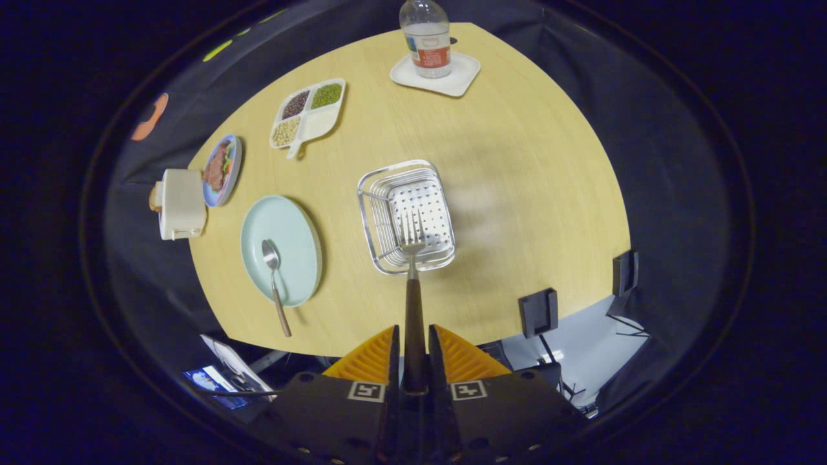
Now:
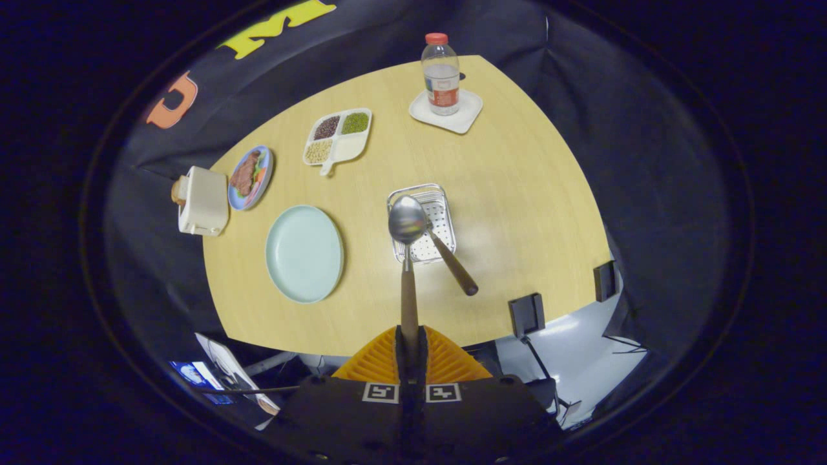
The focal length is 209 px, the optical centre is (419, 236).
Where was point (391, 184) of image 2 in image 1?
[371, 161]
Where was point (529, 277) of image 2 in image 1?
[541, 270]
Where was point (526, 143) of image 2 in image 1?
[534, 109]
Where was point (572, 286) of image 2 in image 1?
[587, 279]
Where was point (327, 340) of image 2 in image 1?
[319, 341]
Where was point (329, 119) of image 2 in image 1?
[298, 96]
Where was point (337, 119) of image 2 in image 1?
[307, 94]
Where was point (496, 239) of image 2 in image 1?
[504, 226]
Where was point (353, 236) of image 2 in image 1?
[330, 226]
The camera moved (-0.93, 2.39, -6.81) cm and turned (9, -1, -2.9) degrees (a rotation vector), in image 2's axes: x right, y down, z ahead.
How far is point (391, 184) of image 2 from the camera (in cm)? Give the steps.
Match in image 1: (371, 161)
Lens distortion: too large to triangulate
Estimated depth ≈ 36.2 cm
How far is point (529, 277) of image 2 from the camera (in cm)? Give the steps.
Match in image 1: (541, 270)
Lens distortion: too large to triangulate
Estimated depth ≈ 30.1 cm
